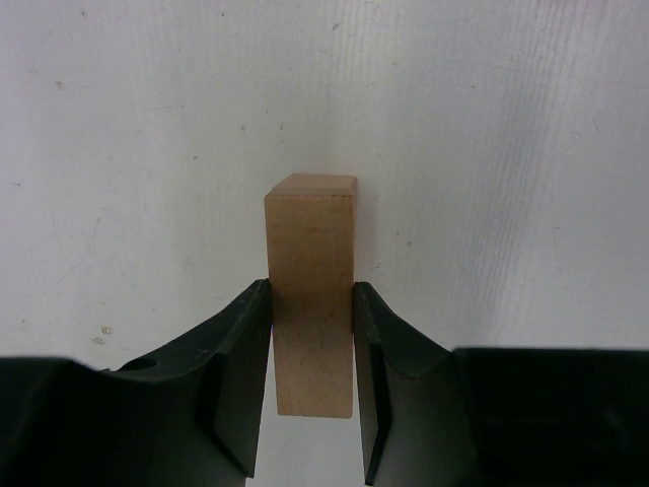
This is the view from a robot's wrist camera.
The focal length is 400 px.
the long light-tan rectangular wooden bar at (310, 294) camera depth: 142 mm
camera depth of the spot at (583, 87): 150 mm
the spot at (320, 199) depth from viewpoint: 132 mm
